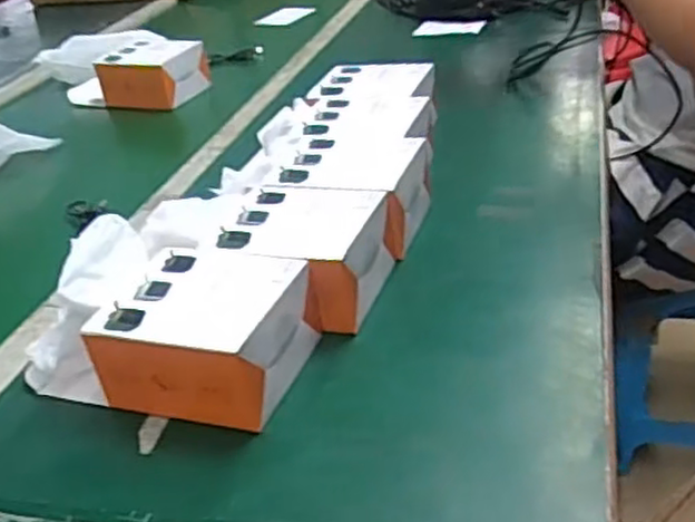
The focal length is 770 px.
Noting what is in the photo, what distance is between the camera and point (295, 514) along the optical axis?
40.4 centimetres

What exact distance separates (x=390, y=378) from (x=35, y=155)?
2.066ft

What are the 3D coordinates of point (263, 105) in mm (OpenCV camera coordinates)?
(-107, -197, 986)

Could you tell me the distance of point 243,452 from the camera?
1.487 ft

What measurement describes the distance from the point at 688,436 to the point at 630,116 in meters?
0.602

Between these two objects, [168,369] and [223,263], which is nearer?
[168,369]

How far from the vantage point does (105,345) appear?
0.477 m

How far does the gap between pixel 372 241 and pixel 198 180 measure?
30.4 cm

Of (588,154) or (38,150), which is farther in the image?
(38,150)

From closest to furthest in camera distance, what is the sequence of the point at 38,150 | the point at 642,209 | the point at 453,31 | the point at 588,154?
the point at 588,154
the point at 38,150
the point at 642,209
the point at 453,31

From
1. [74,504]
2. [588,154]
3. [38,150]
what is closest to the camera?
[74,504]

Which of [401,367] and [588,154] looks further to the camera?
[588,154]

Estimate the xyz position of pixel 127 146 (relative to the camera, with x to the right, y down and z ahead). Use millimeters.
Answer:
(-294, -153, 1045)

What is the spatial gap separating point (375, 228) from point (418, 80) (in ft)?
0.939

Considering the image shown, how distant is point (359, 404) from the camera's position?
47.3cm

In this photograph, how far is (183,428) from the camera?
0.484 metres

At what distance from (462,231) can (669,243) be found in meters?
0.553

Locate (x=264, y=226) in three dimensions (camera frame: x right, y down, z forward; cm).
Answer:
(-5.9, -2.4, 55.7)

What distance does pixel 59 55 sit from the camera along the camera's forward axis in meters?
1.199

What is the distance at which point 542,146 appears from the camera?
78.4 centimetres

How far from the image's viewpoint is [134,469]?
1.508ft

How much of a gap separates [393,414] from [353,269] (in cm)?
11.3

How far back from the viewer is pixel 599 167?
0.706 m
